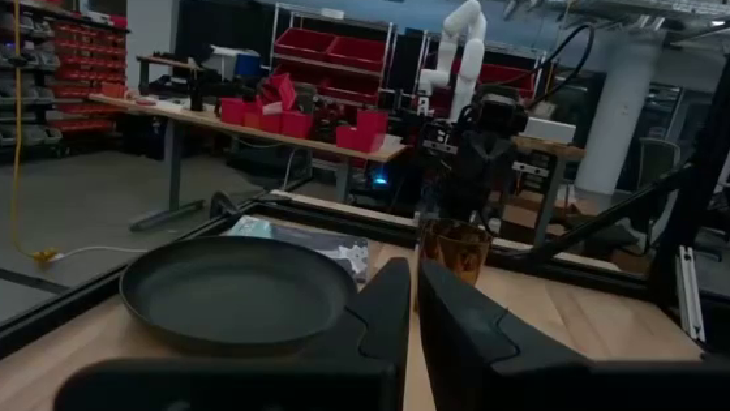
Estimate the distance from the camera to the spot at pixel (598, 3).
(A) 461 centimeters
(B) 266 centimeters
(A)
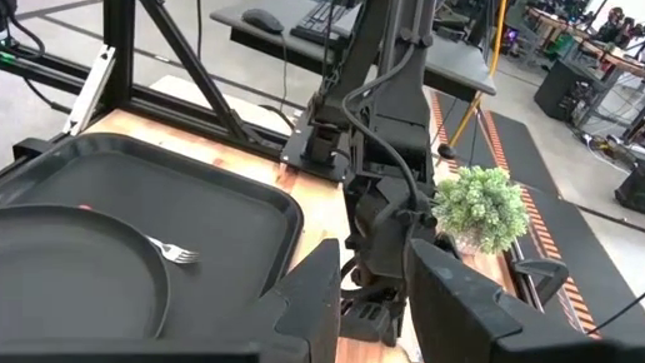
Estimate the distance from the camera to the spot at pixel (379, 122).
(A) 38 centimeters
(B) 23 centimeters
(A)
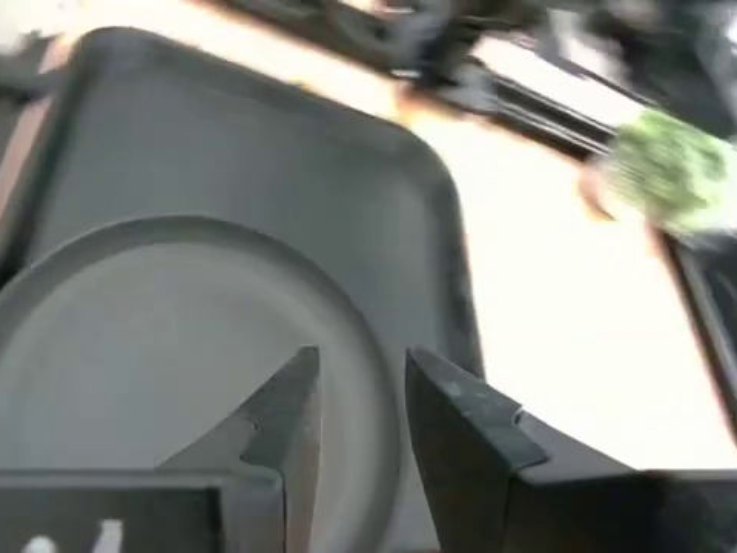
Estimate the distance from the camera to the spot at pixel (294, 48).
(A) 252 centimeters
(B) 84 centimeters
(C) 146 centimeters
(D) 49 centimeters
(D)
